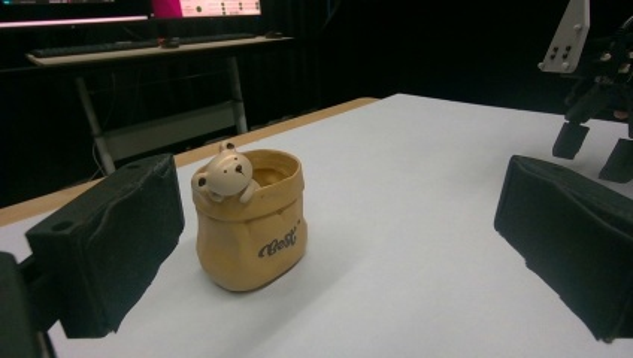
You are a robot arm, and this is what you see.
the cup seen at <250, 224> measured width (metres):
0.07
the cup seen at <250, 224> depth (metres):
0.21
